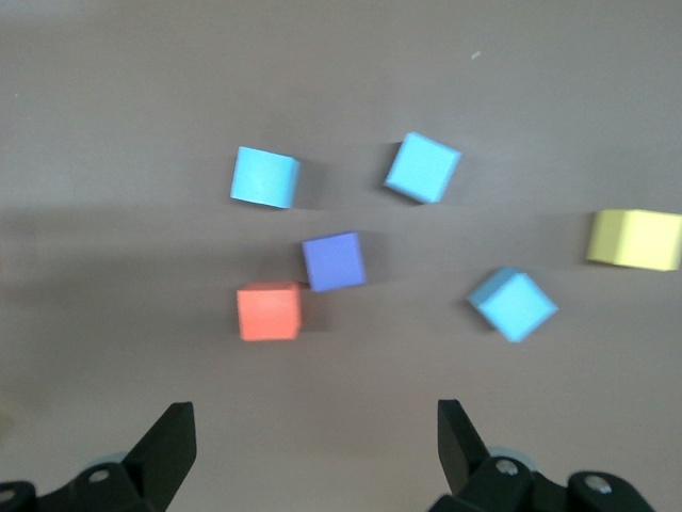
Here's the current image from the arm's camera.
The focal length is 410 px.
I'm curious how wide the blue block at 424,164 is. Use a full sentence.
A grasp on the blue block at 424,164 requires a jaw opening of about 63 mm.
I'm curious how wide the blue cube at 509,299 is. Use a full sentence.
A grasp on the blue cube at 509,299 requires a jaw opening of about 79 mm.
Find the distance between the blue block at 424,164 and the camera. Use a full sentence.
The blue block at 424,164 lies at roughly 457 mm from the camera.
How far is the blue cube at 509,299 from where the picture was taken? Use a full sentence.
Along the camera's viewing axis, the blue cube at 509,299 is 473 mm out.
